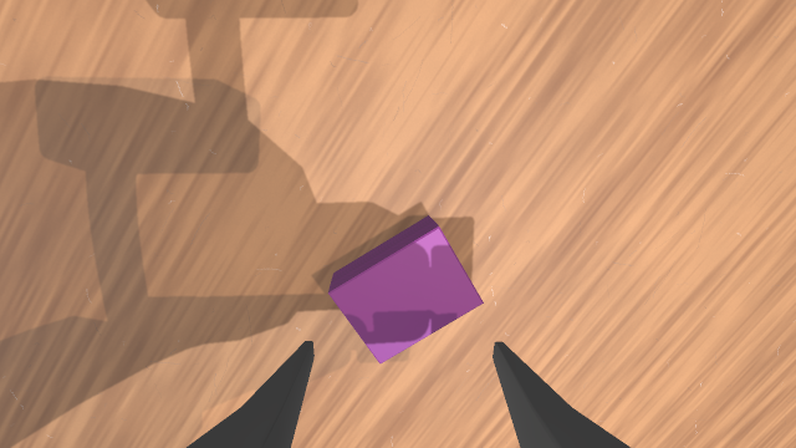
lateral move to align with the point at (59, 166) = left by 0.148m
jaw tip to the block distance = 0.025m
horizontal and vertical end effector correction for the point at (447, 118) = right by 0.021m, then up by 0.081m
